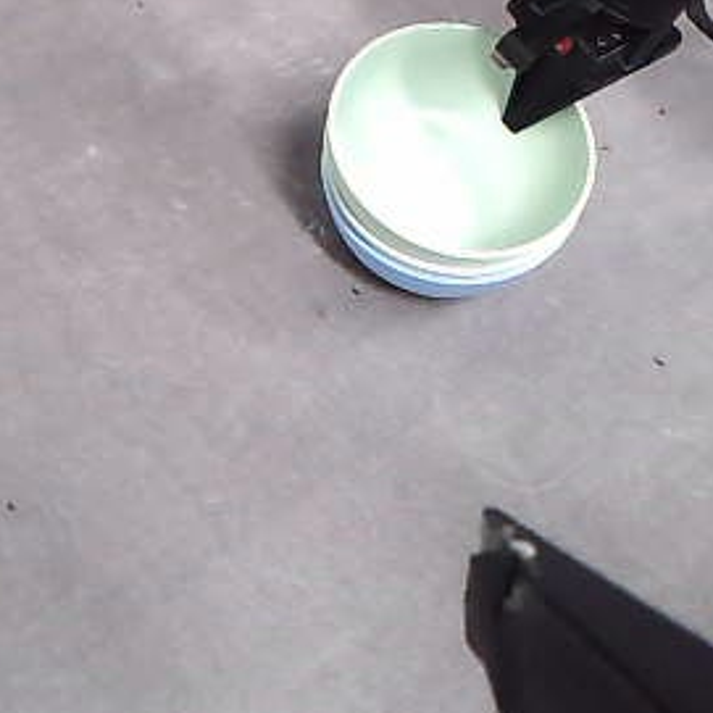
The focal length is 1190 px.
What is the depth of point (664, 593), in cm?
57.2
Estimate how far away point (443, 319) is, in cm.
64.4
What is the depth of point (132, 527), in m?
0.557
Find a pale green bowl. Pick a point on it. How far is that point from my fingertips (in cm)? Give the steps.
Where the fingertips would meet: at (226, 553), depth ≈ 13.3 cm
Pale green bowl: at (461, 190), depth ≈ 64.3 cm
Ahead = object depth - fingertip depth = 64.3 - 13.3 = 51.0 cm
Right of the fingertips ≈ 12.6 cm
Down from the fingertips ≈ -9.2 cm
Distance = sqrt(ahead^2 + right^2 + down^2) = sqrt(51.0^2 + 12.6^2 + (-9.2)^2) = 53.3 cm
